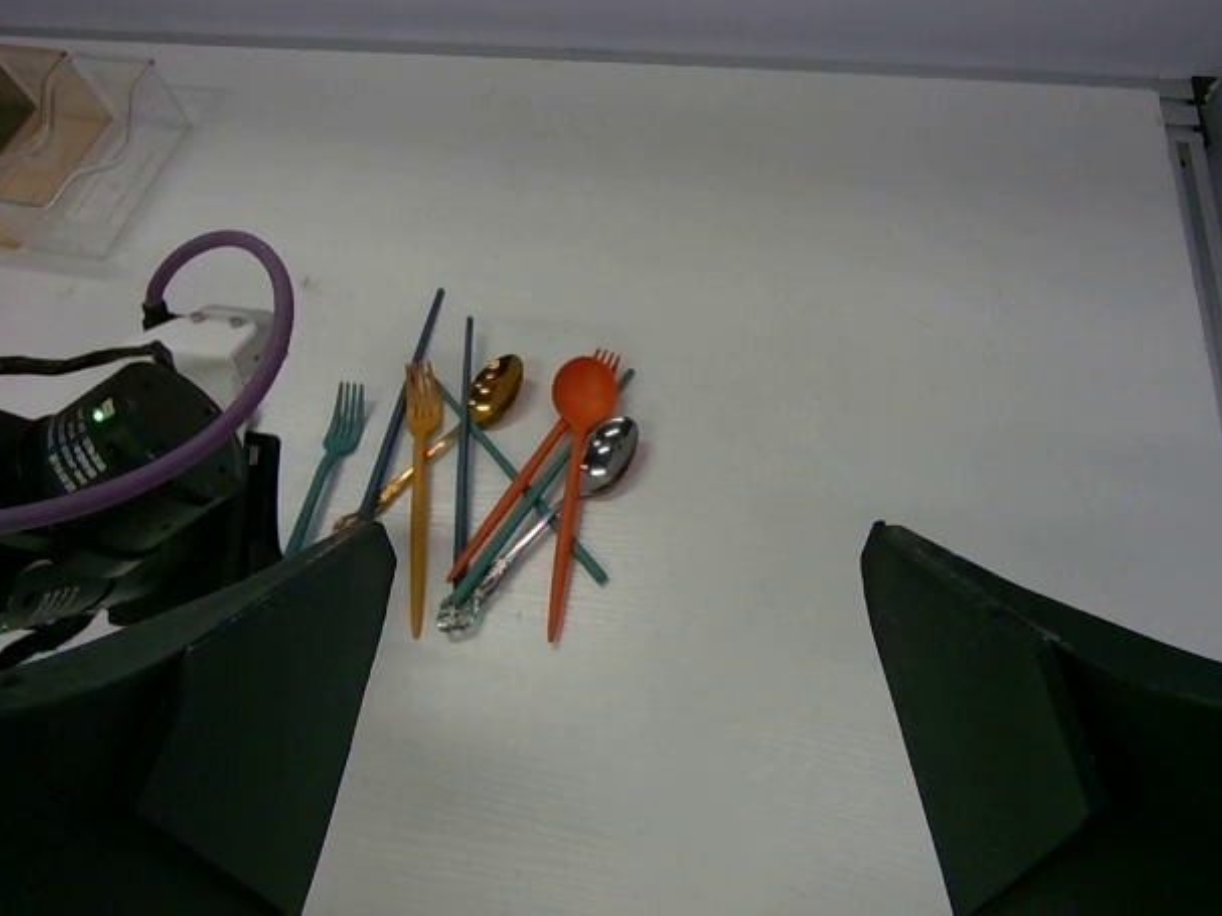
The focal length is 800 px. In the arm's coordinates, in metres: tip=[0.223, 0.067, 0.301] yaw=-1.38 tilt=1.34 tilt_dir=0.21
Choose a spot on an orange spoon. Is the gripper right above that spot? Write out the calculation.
Orange spoon: at (584, 391)
Going straight down, the gripper lands at: (673, 736)
Offset right in the image ≈ -0.050 m
Offset up in the image ≈ 0.202 m
Image right, in the arm's axes = (cos(yaw), sin(yaw)) = (cos(-1.38), sin(-1.38)) = (0.190, -0.982)
Image up, in the arm's axes = (-sin(yaw), cos(yaw)) = (0.982, 0.190)
Move = offset right × image right + offset up × image up = -0.050 × (0.190, -0.982) + 0.202 × (0.982, 0.190) = (0.189, 0.087) m
New position = tip + move = (0.223, 0.067) + (0.189, 0.087) = (0.412, 0.154) m
Length of the move = √(0.189² + 0.087²) = 0.208 m
Lined up (within 0.02 m)? 0.208 ≥ 0.02, so no
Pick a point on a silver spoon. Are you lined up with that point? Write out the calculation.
Silver spoon: at (613, 443)
Going straight down, the gripper lands at: (673, 736)
Offset right in the image ≈ -0.031 m
Offset up in the image ≈ 0.162 m
Image right, in the arm's axes = (cos(yaw), sin(yaw)) = (cos(-1.38), sin(-1.38)) = (0.190, -0.982)
Image up, in the arm's axes = (-sin(yaw), cos(yaw)) = (0.982, 0.190)
Move = offset right × image right + offset up × image up = -0.031 × (0.190, -0.982) + 0.162 × (0.982, 0.190) = (0.153, 0.061) m
New position = tip + move = (0.223, 0.067) + (0.153, 0.061) = (0.376, 0.128) m
Length of the move = √(0.153² + 0.061²) = 0.165 m
Lined up (within 0.02 m)? 0.165 ≥ 0.02, so no
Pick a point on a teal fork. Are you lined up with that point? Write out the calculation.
Teal fork: at (343, 433)
Going straight down, the gripper lands at: (673, 736)
Offset right in the image ≈ -0.211 m
Offset up in the image ≈ 0.186 m
Image right, in the arm's axes = (cos(yaw), sin(yaw)) = (cos(-1.38), sin(-1.38)) = (0.190, -0.982)
Image up, in the arm's axes = (-sin(yaw), cos(yaw)) = (0.982, 0.190)
Move = offset right × image right + offset up × image up = -0.211 × (0.190, -0.982) + 0.186 × (0.982, 0.190) = (0.143, 0.243) m
New position = tip + move = (0.223, 0.067) + (0.143, 0.243) = (0.366, 0.310) m
Length of the move = √(0.143² + 0.243²) = 0.282 m
Lined up (within 0.02 m)? 0.282 ≥ 0.02, so no
